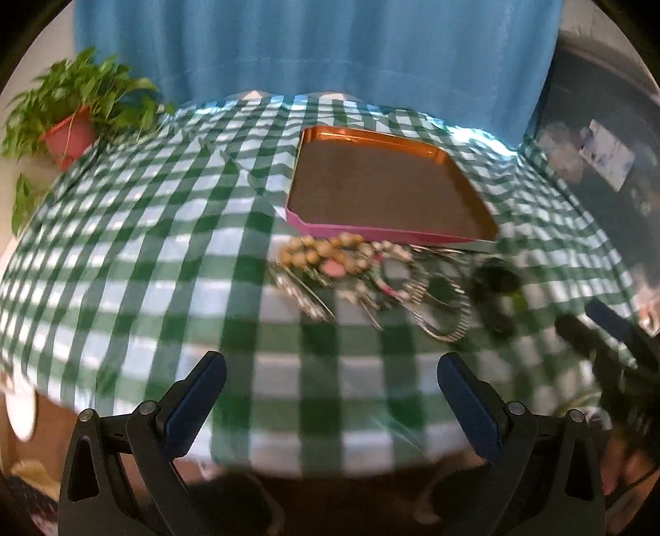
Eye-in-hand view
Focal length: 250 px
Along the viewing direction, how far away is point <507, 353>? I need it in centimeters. around 18.2 centimeters
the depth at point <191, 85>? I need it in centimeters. around 39.9 centimeters
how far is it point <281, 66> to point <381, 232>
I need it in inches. around 19.3 inches
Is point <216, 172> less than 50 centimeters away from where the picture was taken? yes
